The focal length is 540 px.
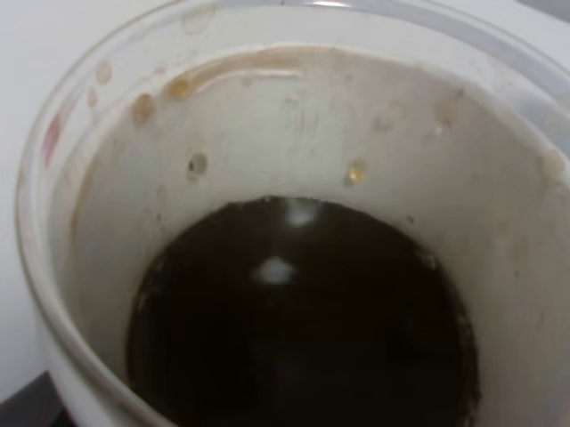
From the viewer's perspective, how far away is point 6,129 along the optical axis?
211 millimetres

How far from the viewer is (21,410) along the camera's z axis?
0.081 m

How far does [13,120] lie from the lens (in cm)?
21.5

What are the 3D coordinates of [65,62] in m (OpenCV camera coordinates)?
(-0.098, -0.067, 0.243)

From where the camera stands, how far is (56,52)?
0.811ft

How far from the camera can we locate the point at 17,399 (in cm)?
8.4

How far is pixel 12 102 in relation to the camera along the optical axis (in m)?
0.222

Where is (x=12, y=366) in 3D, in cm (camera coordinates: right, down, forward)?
(-7.7, 4.3, 15.3)

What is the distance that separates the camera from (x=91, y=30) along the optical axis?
0.261 meters

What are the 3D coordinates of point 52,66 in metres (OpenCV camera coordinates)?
(-0.103, -0.065, 0.240)

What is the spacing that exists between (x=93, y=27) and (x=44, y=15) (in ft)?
0.083

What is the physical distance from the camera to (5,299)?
0.538ft

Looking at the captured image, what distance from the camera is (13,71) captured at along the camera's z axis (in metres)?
0.235
